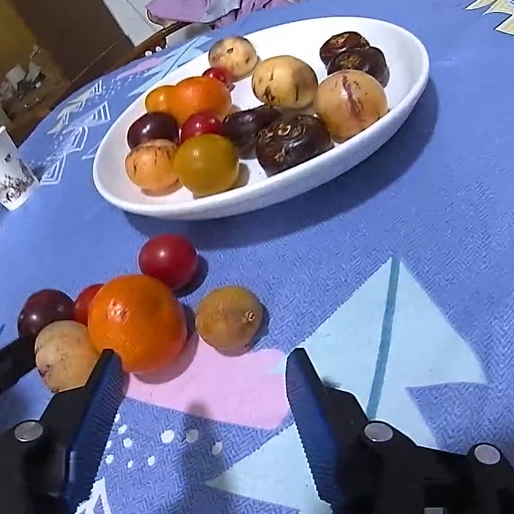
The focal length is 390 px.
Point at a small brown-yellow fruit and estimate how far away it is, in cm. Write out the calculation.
Position in the image: (229, 314)
Edge pixels: (212, 346), (244, 288)
Apparent size = √((244 - 212)² + (346 - 288)²) = 66 px
Actual size ≈ 2.8 cm
Distance from the camera = focal length × actual size / apparent size = 390 × 2.8 / 66 = 16.5 cm
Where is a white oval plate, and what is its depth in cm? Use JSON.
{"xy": [302, 37], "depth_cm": 30.8}
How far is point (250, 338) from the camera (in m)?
0.163
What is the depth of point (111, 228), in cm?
28.4
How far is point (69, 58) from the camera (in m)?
1.103
